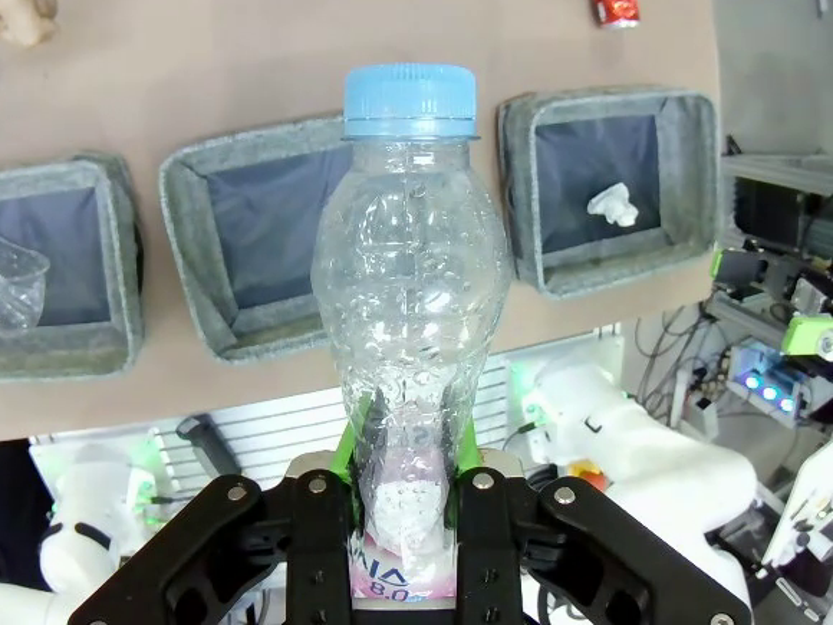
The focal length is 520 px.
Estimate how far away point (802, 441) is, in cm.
259.4
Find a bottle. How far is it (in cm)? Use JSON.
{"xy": [412, 257], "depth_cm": 9.7}
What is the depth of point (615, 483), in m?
0.621
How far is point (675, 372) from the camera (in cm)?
200.3
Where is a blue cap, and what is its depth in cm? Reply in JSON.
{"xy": [394, 101], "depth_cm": 9.6}
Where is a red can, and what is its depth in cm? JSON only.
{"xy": [624, 13], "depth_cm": 52.3}
